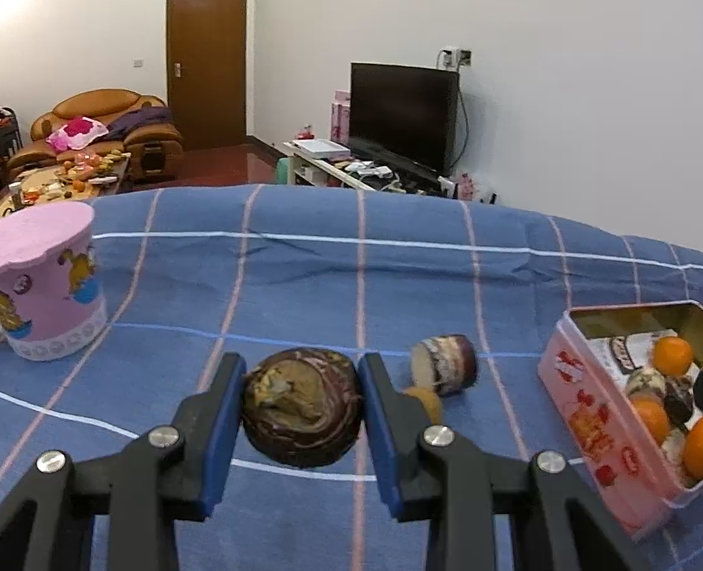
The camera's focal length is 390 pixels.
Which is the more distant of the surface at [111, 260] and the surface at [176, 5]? the surface at [176, 5]
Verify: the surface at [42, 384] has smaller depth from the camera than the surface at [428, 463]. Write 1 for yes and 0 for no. 0
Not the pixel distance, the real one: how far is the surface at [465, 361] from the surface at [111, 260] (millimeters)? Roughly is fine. 286 mm
